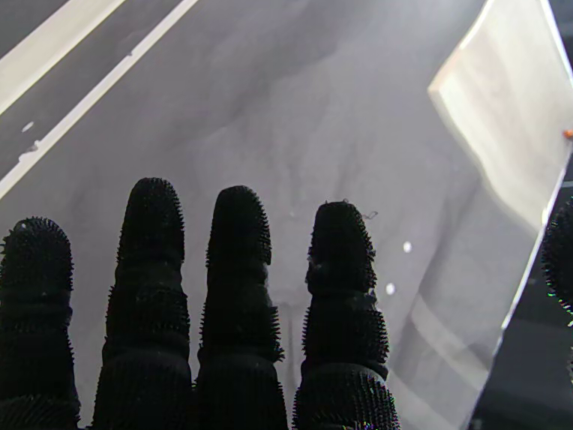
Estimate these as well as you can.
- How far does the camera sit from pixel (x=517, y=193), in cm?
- Its depth is about 109.5 cm.
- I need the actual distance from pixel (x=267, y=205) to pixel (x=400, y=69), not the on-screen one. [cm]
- Looks like 39.9 cm.
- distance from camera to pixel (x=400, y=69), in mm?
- The depth is 805 mm.
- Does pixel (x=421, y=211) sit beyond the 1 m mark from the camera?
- no
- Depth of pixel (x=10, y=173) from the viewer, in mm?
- Pixel (x=10, y=173) sits about 405 mm away.
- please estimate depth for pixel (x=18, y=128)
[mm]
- Roughly 406 mm from the viewpoint.
